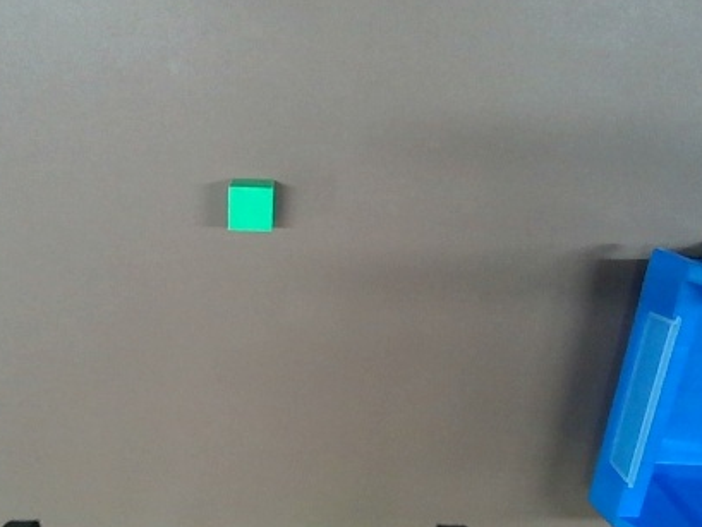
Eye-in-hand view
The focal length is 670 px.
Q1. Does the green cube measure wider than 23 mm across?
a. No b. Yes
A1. b. Yes

